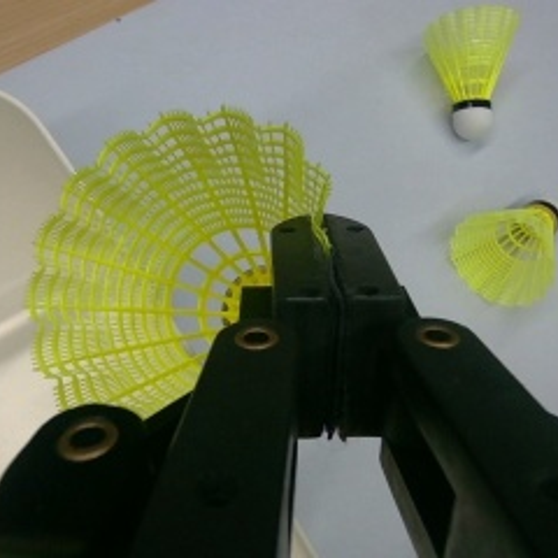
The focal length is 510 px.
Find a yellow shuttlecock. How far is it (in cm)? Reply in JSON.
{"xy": [470, 36], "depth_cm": 33.6}
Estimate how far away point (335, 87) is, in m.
0.37
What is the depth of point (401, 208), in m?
0.35
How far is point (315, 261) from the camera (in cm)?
10.1
